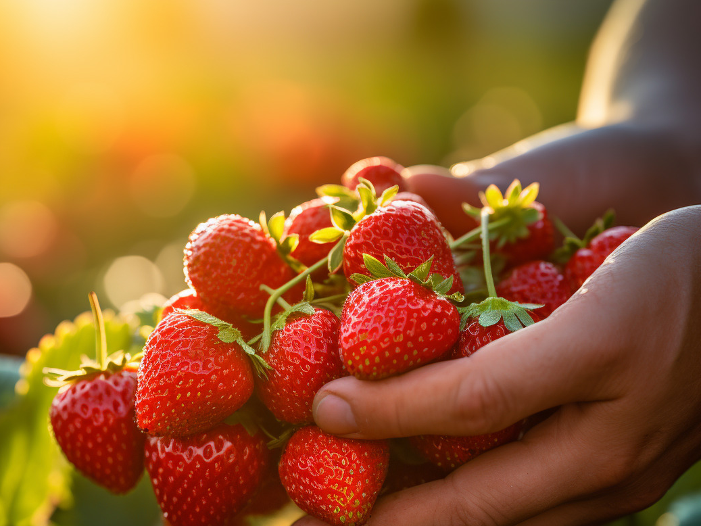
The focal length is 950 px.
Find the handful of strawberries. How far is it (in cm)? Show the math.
Position in the image: (305, 341)
Endpoints: (92, 479), (609, 220)
Size in pixels = √((609 - 92)² + (479 - 220)²) = 578 px
Actual size ≈ 16.3 cm
Depth = focal length · actual size / size in pixels = 950 · 16.3 / 578 = 26.8 cm
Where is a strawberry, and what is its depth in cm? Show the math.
Position in the image: (99, 416)
Endpoints: (89, 294), (111, 491)
Size in pixels = √((111 - 89)² + (491 - 294)²) = 198 px
Actual size ≈ 5.8 cm
Depth = focal length · actual size / size in pixels = 950 · 5.8 / 198 = 27.8 cm
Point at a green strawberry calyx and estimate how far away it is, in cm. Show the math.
Position in the image: (413, 276)
Endpoints: (354, 272), (462, 295)
Size in pixels = √((462 - 354)² + (295 - 272)²) = 110 px
Actual size ≈ 3.0 cm
Depth = focal length · actual size / size in pixels = 950 · 3.0 / 110 = 25.9 cm
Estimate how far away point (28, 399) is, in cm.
31.4
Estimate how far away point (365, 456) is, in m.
0.258
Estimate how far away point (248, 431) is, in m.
0.269
